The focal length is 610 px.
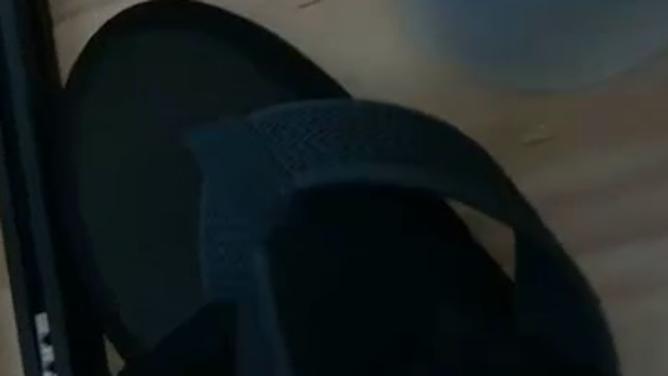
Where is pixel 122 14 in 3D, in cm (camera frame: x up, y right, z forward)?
(5.6, -6.9, 19.5)

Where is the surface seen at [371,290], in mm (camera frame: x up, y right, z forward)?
(-24, 8, 143)

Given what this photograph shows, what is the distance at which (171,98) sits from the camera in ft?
0.593

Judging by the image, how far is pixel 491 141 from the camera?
180 mm

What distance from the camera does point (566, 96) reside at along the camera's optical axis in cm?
17.7

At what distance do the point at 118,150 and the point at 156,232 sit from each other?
0.095ft

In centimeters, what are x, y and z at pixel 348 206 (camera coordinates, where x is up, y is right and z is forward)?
(-0.5, 0.3, 14.2)

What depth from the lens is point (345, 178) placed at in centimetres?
12.8

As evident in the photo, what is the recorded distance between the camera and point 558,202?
0.174m

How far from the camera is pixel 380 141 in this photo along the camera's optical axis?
0.133m

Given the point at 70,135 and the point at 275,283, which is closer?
the point at 275,283

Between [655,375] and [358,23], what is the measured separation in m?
0.130

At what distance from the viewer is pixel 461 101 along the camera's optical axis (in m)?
0.183

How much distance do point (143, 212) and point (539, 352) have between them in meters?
0.133

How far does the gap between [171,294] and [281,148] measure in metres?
0.072

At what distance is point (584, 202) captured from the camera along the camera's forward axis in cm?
17.3

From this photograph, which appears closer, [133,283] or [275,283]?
[275,283]

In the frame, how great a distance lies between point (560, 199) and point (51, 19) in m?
0.183

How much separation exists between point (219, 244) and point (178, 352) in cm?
5.9

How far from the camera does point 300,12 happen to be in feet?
0.646

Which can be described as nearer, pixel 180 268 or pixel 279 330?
pixel 279 330
